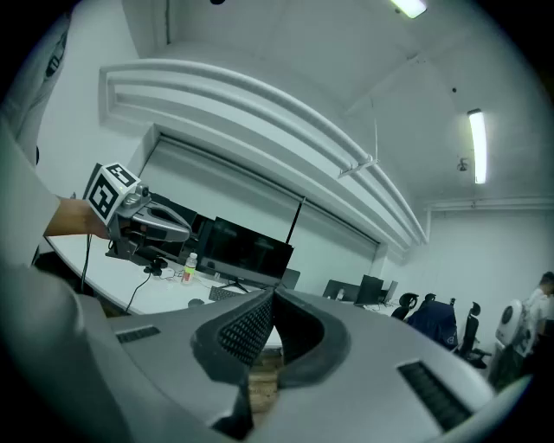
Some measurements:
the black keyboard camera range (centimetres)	70.5
